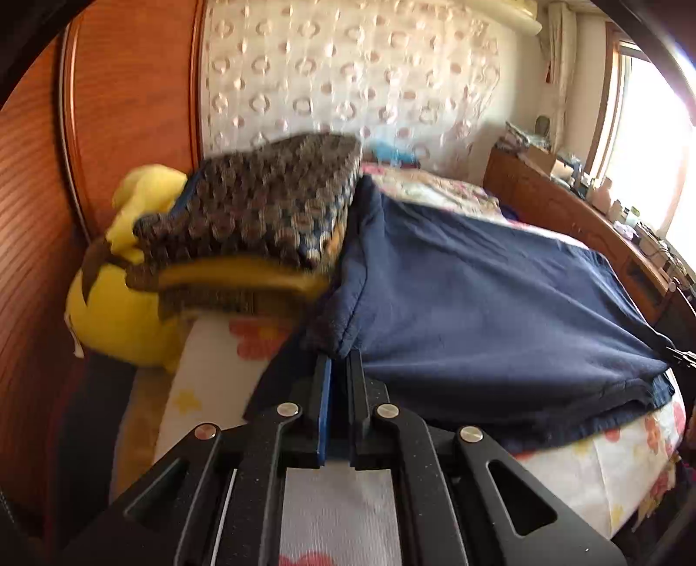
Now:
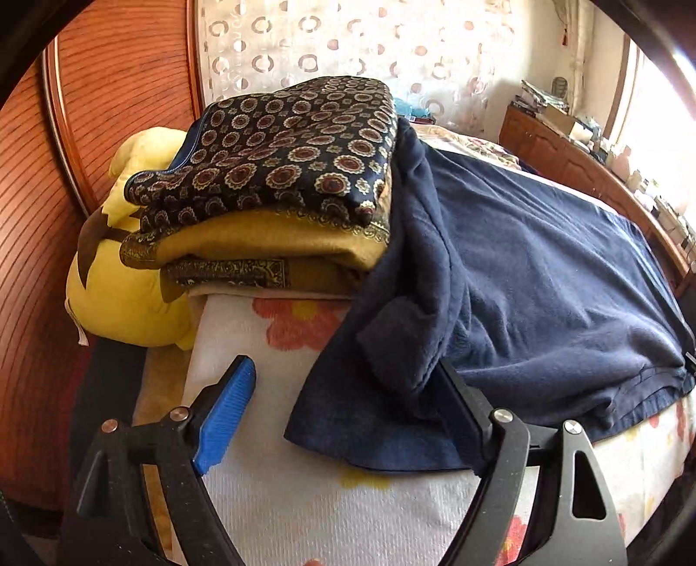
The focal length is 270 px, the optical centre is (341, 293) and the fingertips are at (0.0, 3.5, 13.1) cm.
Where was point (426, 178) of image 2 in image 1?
[375, 228]
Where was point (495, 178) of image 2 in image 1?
[453, 224]
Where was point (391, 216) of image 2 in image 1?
[338, 261]
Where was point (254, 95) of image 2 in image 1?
[241, 153]
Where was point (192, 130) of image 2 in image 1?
[189, 181]
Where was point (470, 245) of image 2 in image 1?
[411, 281]
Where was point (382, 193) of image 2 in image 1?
[330, 243]
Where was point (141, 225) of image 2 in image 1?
[145, 257]
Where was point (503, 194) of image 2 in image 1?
[455, 238]
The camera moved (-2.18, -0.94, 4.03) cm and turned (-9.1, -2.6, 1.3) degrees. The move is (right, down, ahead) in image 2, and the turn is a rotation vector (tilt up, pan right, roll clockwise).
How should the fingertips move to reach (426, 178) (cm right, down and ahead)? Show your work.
Same point in image 1: (375, 228)
Lens distortion: too large to triangulate
Estimated depth ≈ 16.7 cm
Right of the camera ≈ 5.9 cm
Down from the camera ≈ -7.9 cm
Offset = (right, down, depth) - fingertips = (5.9, -7.9, 16.7) - (0.0, 3.5, 13.1) = (5.9, -11.4, 3.6) cm
If I closed now, would that point be between the fingertips? no
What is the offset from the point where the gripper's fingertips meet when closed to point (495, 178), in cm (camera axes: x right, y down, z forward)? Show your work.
Same point in image 1: (453, 224)
Lens distortion: too large to triangulate
Estimated depth ≈ 23.0 cm
Right of the camera ≈ 16.1 cm
Down from the camera ≈ -12.0 cm
Offset = (right, down, depth) - fingertips = (16.1, -12.0, 23.0) - (0.0, 3.5, 13.1) = (16.1, -15.5, 9.9) cm
If I closed now, would that point be between the fingertips? no
